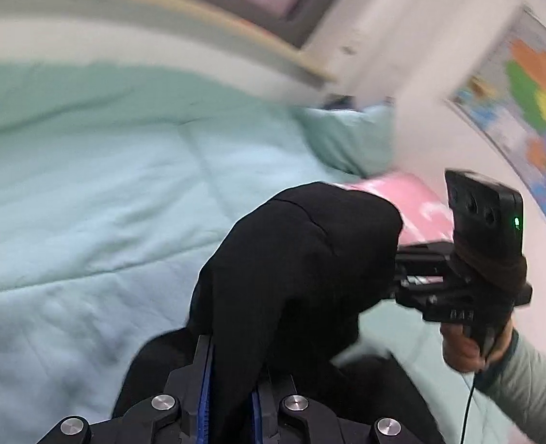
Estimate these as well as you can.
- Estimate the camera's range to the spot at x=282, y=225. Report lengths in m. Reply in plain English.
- The camera is 0.121 metres from the spot at x=282, y=225.
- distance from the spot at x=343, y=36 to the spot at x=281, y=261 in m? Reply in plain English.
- ~0.917 metres
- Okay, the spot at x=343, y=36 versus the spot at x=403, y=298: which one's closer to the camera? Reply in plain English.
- the spot at x=403, y=298
